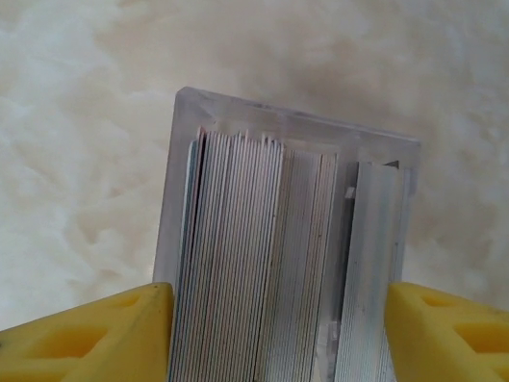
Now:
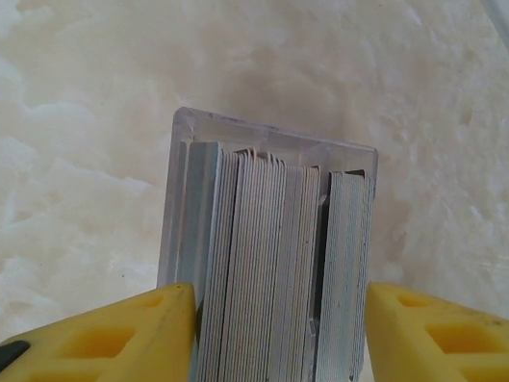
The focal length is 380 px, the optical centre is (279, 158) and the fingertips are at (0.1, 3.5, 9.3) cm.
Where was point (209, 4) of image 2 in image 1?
out of view
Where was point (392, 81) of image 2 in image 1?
[481, 74]
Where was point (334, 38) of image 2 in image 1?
[417, 29]
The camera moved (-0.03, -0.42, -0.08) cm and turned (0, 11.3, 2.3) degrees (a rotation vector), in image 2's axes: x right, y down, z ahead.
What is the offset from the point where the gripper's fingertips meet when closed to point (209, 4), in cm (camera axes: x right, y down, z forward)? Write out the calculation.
In image 1: out of view, so can't triangulate
Estimated depth ≈ 18.6 cm
Right of the camera = (x − centre x) × depth / focal length = (209 − 279) × 18.6 / 380 = -3.4 cm
Down from the camera = (y − centre y) × depth / focal length = (4 − 158) × 18.6 / 380 = -7.5 cm
From the fingertips = (right, down, depth) − fingertips = (-3.4, -7.5, 18.6) − (0.1, 3.5, 9.3) = (-3.5, -11.0, 9.3) cm
Between the fingers? no
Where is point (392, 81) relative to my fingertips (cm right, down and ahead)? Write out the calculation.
In image 1: (481, 74)
Lens distortion: small
Corrected for the turn = (481, 74) rotated by (0, -11.3, -2.3) degrees = (390, 75)
Shift in y = 75 − 81 = -6 px, too small to triangulate
Estimated depth ≈ 24.6 cm
Right of the camera = (x − centre x) × depth / focal length = (392 − 279) × 24.6 / 380 = 7.3 cm
Down from the camera = (y − centre y) × depth / focal length = (81 − 158) × 24.6 / 380 = -5.0 cm
From the fingertips = (right, down, depth) − fingertips = (7.3, -5.0, 24.6) − (0.1, 3.5, 9.3) = (7.2, -8.5, 15.3) cm
Between the fingers? no
